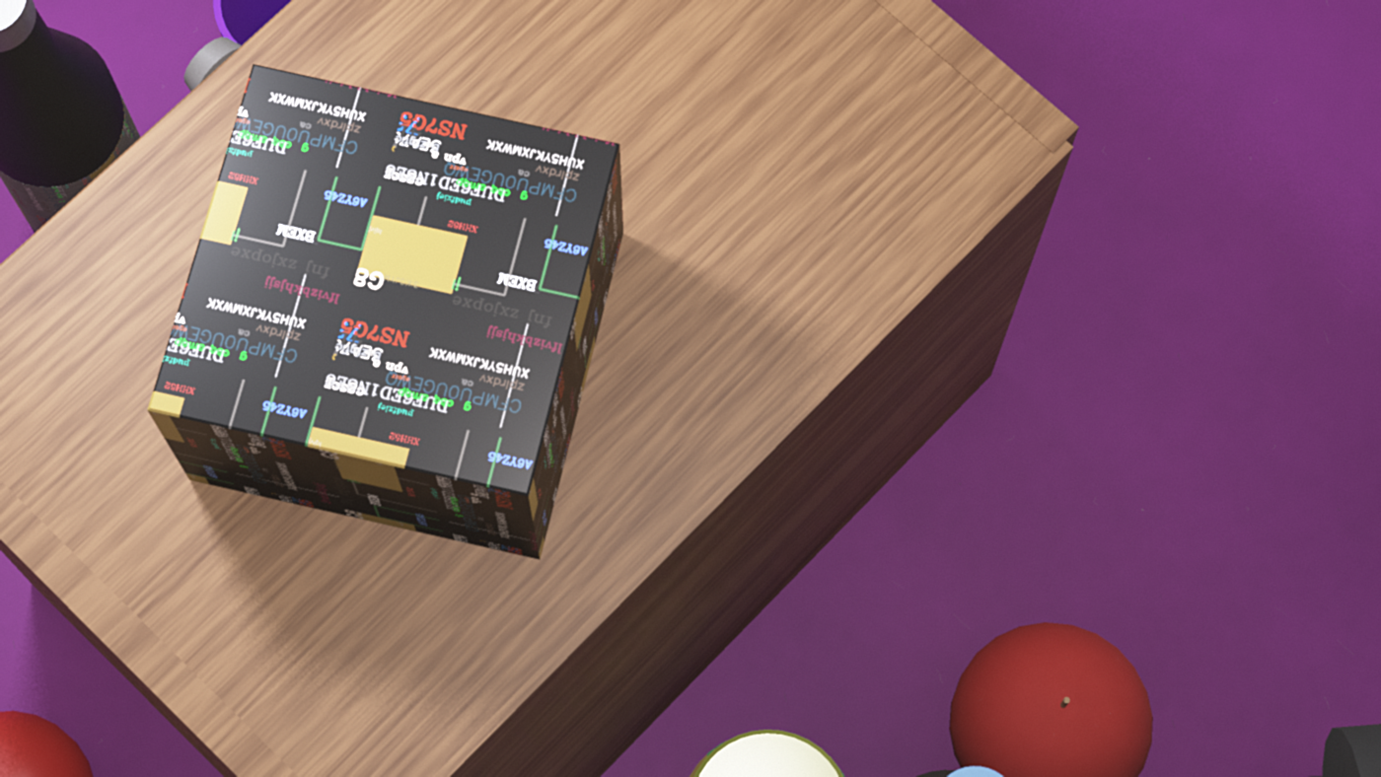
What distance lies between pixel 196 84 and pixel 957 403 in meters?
0.366

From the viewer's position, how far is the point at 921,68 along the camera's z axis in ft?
3.264

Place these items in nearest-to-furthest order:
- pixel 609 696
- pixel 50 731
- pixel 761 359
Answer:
pixel 761 359 → pixel 609 696 → pixel 50 731

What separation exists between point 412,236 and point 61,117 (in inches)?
10.80

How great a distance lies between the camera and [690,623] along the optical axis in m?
1.077

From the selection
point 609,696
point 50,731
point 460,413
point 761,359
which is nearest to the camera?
point 460,413

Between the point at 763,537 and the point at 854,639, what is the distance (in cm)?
14.7

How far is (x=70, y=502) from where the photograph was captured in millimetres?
944

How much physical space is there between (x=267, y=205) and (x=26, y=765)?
0.337 meters

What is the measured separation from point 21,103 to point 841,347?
35.2 centimetres

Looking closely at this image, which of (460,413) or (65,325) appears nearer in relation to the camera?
(460,413)

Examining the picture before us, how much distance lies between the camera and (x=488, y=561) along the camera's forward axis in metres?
0.938

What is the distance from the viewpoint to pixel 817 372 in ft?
3.149

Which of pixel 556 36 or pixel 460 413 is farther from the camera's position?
pixel 556 36

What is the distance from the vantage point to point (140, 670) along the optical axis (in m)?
0.926

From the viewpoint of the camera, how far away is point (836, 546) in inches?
47.75

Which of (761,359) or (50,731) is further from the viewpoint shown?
(50,731)

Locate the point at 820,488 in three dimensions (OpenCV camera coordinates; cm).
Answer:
(5.1, 3.9, 109.0)

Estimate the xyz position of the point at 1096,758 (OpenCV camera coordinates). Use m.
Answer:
(0.163, 0.149, 1.114)

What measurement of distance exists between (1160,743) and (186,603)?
1.498 ft

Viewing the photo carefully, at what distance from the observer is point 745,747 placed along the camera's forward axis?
1.076 m

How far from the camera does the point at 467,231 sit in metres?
0.887

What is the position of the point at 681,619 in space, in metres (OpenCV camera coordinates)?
(-0.004, 0.088, 1.054)
